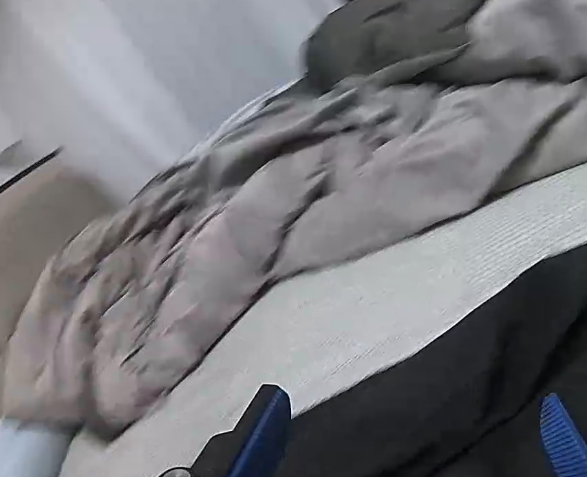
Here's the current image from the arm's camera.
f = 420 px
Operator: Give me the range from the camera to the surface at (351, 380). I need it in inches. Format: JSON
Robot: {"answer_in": 13.8}
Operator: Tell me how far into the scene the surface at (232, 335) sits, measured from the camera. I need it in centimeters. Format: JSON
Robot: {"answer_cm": 61.0}
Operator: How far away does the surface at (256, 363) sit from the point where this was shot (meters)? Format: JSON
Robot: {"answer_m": 0.494}
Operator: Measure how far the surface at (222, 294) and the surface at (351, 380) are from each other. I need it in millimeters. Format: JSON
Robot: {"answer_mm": 328}
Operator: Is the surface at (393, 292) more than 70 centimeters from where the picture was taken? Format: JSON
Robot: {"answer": false}
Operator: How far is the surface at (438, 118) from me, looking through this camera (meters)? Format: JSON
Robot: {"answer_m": 0.457}
